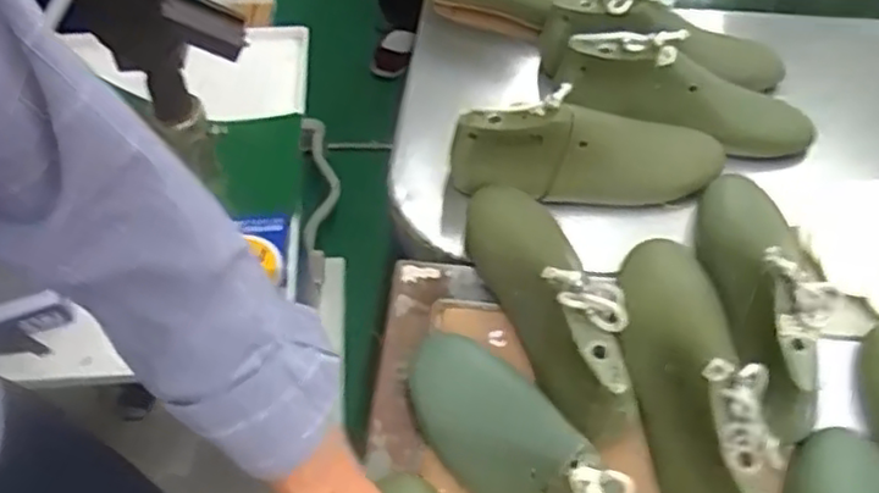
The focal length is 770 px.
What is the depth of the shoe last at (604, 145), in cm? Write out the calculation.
Endpoints: (454, 138), (724, 152)
Physical size ~ 24.7 cm
Apparent size = sqrt((724 - 454)**2 + (152 - 138)**2) = 270 px
Distance = focal length * physical size / apparent size = 770 * 24.7 / 270 = 70.4 cm
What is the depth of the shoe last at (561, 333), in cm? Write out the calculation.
Endpoints: (485, 186), (620, 435)
Physical size ~ 22.4 cm
Apparent size = sqrt((620 - 485)**2 + (435 - 186)**2) = 283 px
Distance = focal length * physical size / apparent size = 770 * 22.4 / 283 = 60.9 cm
